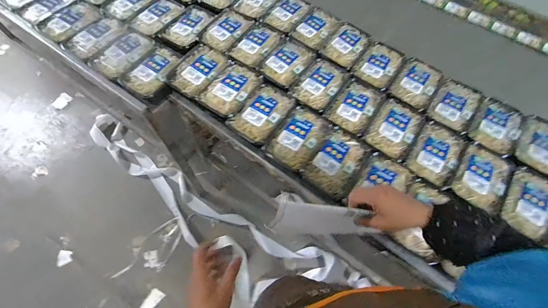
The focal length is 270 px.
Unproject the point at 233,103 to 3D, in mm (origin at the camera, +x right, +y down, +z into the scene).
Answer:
(-114, -141, 764)

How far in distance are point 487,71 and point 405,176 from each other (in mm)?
877

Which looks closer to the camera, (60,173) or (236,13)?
(236,13)

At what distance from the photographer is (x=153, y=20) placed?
92.6 cm

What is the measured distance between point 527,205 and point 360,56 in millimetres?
594

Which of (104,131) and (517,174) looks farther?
(104,131)

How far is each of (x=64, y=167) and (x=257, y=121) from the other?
1.577m

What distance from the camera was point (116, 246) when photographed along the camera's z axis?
1.512 m

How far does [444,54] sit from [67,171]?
2.157m

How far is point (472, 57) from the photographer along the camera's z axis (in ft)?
3.895

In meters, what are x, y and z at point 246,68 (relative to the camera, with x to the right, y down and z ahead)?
(-0.083, -0.259, 0.831)

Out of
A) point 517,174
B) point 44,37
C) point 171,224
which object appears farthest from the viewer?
point 171,224

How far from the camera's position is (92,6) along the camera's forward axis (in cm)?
95.2

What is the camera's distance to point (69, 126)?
186.8 cm

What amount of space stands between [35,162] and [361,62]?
200.1 cm

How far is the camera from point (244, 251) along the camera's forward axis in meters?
1.452

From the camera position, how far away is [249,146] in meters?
0.739

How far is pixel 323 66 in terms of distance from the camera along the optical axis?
2.805ft

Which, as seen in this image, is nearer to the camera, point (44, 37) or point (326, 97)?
point (326, 97)

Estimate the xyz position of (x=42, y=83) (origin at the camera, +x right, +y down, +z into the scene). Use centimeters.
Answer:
(-181.7, -55.4, 214.0)

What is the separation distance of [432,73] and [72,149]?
208.9cm

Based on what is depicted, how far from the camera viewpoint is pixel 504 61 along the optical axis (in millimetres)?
1095

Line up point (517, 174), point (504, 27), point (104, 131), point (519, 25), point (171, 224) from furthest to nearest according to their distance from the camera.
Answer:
point (104, 131), point (171, 224), point (519, 25), point (504, 27), point (517, 174)
